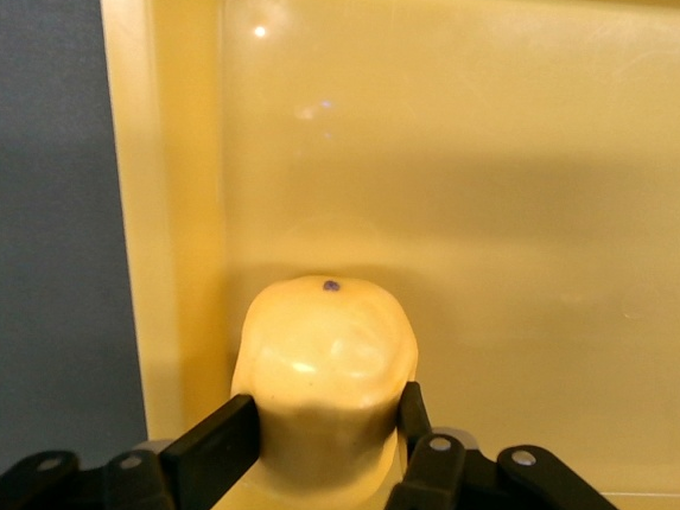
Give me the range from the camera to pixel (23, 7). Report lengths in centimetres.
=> 14.9 centimetres.
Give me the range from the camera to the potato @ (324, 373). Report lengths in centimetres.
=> 13.5 centimetres.
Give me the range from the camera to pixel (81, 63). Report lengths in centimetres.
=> 15.5 centimetres.
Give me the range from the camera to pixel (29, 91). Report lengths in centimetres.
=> 15.8 centimetres.
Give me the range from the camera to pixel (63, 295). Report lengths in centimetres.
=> 18.5 centimetres.
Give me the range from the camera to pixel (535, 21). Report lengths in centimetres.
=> 14.9 centimetres.
